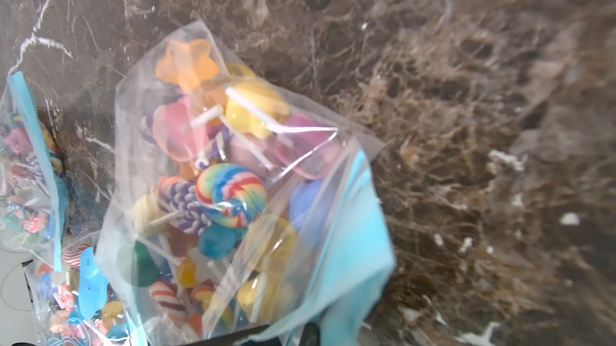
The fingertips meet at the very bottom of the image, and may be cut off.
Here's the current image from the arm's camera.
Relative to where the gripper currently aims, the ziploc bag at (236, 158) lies 0.035 meters to the left and 0.056 meters up.
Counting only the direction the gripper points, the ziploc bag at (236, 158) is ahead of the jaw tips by 0.032 meters.
